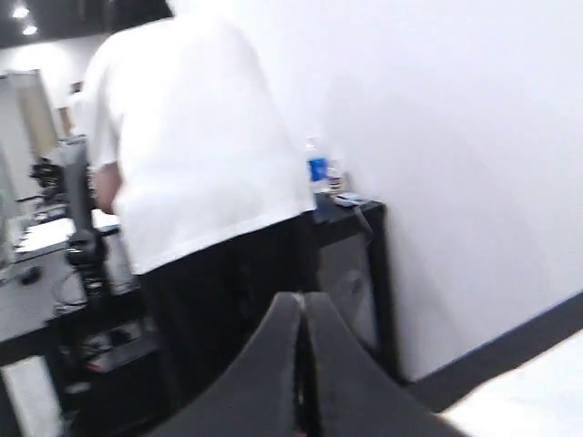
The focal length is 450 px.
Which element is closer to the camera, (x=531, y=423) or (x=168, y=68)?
(x=531, y=423)

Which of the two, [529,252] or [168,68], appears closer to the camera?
[168,68]

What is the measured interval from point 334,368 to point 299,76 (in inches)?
66.07

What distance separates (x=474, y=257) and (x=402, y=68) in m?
0.506

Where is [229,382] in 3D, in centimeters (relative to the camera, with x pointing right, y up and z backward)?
(-1.0, -3.0, -7.5)

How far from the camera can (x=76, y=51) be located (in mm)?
4057

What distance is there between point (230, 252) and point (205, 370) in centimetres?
22.8

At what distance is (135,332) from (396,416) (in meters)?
1.805

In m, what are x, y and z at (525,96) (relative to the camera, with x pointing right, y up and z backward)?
(0.441, 0.195, -0.859)

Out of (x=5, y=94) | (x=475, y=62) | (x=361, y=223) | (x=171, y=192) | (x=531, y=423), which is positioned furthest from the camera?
(x=5, y=94)

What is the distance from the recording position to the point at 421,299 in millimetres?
1392

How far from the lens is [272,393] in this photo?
0.071m

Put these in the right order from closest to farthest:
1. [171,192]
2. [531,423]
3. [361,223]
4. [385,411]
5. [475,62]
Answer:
[385,411] → [531,423] → [171,192] → [475,62] → [361,223]

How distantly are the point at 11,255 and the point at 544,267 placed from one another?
5.673 ft

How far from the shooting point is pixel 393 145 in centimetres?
128.1

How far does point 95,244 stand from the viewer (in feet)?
3.619

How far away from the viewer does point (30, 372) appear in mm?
1904

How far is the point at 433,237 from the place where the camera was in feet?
4.066

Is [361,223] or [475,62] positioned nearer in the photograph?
[475,62]

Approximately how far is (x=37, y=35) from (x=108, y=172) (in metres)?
3.917

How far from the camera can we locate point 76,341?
44.48 inches

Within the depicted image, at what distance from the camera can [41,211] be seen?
7.325 feet

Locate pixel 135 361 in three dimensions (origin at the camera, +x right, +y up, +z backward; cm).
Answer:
(-53.1, -55.1, -153.3)
